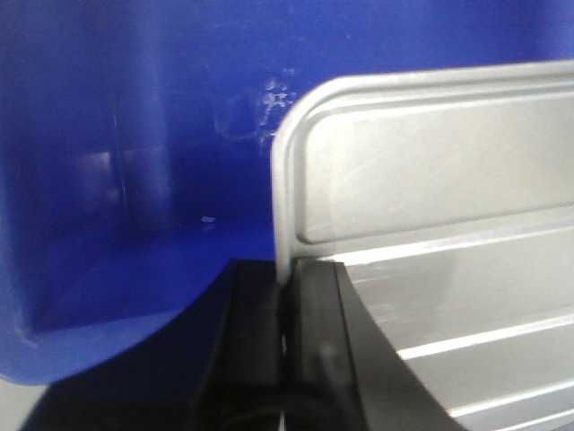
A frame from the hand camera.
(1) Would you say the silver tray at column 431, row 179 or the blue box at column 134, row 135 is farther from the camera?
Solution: blue box
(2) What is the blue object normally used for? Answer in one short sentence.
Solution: It is normally used for holding things.
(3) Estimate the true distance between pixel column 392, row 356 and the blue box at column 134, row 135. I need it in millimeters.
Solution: 280
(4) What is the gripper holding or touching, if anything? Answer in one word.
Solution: Tray
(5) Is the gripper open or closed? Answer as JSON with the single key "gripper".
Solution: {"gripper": "closed"}
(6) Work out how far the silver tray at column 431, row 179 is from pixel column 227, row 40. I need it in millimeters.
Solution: 232
